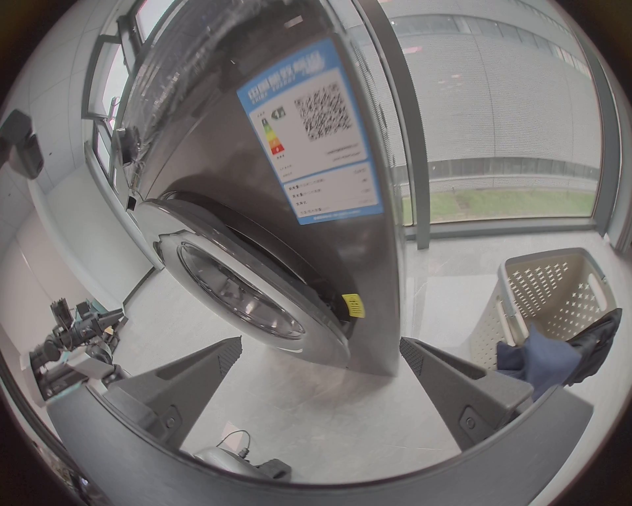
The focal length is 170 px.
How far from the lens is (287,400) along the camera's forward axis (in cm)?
51.0

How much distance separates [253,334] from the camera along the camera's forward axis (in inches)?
17.95

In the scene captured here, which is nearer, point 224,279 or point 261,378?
point 224,279

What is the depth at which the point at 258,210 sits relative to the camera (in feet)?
0.453

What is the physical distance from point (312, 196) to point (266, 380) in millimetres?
770

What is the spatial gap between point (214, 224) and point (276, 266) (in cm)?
6.7

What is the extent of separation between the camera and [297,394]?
519mm

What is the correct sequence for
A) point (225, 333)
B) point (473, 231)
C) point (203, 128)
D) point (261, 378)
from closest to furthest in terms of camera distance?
point (203, 128), point (261, 378), point (473, 231), point (225, 333)

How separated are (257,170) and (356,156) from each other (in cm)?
6.9

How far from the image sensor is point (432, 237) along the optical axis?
2.694ft

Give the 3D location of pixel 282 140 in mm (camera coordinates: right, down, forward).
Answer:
(-20, -67, 91)

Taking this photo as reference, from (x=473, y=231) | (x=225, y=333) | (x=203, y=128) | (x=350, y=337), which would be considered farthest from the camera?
(x=225, y=333)

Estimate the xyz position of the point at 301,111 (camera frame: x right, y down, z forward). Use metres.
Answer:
(-0.008, -0.076, 0.076)

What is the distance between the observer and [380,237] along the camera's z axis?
0.384 ft

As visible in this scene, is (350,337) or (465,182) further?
(465,182)

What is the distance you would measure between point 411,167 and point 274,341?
0.771 metres

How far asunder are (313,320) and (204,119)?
192 mm

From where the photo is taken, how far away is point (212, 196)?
0.143 metres

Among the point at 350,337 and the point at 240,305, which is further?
the point at 240,305

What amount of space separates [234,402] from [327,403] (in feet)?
1.370

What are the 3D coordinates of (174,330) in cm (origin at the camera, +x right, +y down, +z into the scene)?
(-113.5, 62.4, 105.5)

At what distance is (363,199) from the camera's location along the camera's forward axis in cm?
10.2

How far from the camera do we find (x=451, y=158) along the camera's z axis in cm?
60.1
